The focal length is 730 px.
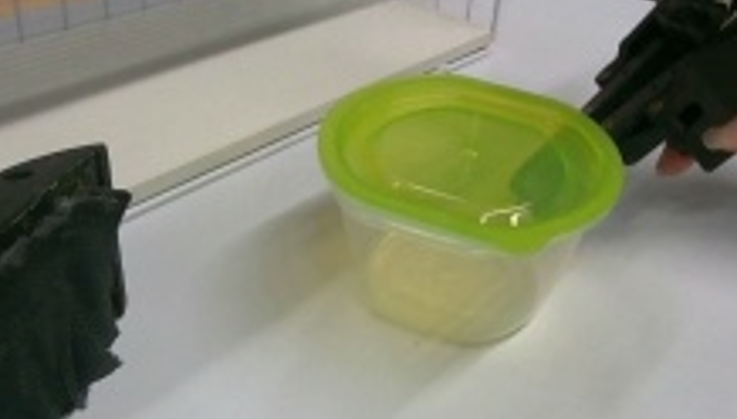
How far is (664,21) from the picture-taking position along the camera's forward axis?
29.2 centimetres

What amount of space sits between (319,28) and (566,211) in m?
0.242

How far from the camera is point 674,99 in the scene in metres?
0.270

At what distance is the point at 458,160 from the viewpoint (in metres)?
0.300

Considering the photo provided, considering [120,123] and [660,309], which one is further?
[120,123]

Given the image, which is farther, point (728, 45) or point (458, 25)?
point (458, 25)

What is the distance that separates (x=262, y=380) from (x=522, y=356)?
0.090 meters

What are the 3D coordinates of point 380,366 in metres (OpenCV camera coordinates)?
(0.004, 0.053, 0.252)

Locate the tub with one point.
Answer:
(468,204)

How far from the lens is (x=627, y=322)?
0.910 ft

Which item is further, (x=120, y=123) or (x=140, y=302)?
(x=120, y=123)

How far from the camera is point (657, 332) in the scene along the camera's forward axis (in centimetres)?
27.4

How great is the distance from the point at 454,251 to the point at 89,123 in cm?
19.1

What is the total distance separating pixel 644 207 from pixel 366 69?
0.548ft

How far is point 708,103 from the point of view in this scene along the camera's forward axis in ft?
0.889

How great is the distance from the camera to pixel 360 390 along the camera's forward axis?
0.243m

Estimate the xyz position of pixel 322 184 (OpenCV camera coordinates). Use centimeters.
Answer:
(-2.1, -1.2, 33.9)

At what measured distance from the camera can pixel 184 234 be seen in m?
0.301
